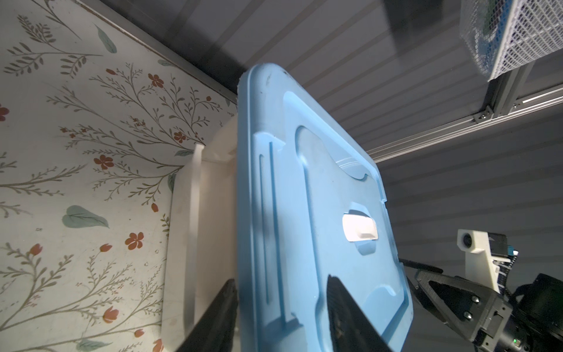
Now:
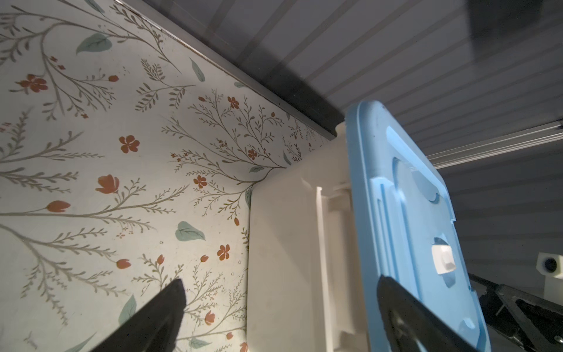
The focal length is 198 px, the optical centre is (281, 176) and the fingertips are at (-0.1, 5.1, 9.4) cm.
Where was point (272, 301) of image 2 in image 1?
[187, 290]
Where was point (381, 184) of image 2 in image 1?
[270, 142]
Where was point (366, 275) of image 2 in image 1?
[240, 231]
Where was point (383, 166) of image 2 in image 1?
[269, 122]
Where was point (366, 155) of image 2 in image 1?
[253, 111]
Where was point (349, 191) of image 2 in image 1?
[236, 150]
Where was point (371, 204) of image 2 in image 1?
[251, 159]
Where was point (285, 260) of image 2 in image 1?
[196, 240]
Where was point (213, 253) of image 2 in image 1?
[120, 241]
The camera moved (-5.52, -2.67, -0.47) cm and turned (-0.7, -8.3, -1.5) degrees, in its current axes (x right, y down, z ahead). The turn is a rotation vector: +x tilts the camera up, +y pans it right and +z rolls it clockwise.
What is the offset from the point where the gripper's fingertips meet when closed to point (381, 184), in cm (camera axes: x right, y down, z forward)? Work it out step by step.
Same point in image 1: (270, 142)
Lens distortion: small
With the camera's turn undone = (270, 142) rotated by (0.7, 8.3, 1.5) degrees = (300, 140)
Disparity in x = 300 - 381 = -81 px
Pixels from centre = 300 - 281 = 19 px
Depth = (focal length * move right - pixels from centre * move ahead) / disparity = (198 * (-5.52) - 19 * (-0.47)) / (-81) = (-1092.96 - (-8.93)) / (-81) = -1084.03 / (-81) = 13.4 cm
Right of the camera = (x - centre x) * depth / focal length = (381 - 281) * 13.4 / 198 = 6.8 cm
Down from the camera = (y - centre y) * depth / focal length = (184 - 176) * 13.4 / 198 = 0.5 cm
Offset = (right, down, depth) - fingertips = (6.8, 0.5, 13.4) - (-0.1, 5.1, 9.4) = (6.9, -4.6, 4.0) cm
If I closed now, would that point be between the fingertips? no
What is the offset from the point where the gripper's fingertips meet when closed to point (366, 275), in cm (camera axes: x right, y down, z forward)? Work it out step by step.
Same point in image 1: (240, 231)
Lens distortion: small
With the camera's turn undone = (240, 231) rotated by (0.7, 8.3, 1.5) degrees = (268, 227)
Disparity in x = 268 - 366 = -98 px
Pixels from centre = 268 - 281 = -13 px
Depth = (focal length * move right - pixels from centre * move ahead) / disparity = (198 * (-5.52) - (-13) * (-0.47)) / (-98) = (-1092.96 - 6.11) / (-98) = -1099.07 / (-98) = 11.2 cm
Right of the camera: about 4.8 cm
Down from the camera: about 5.3 cm
Offset = (right, down, depth) - fingertips = (4.8, 5.3, 11.2) - (-0.1, 5.1, 9.4) = (4.9, 0.2, 1.8) cm
If I closed now, would that point be between the fingertips? maybe
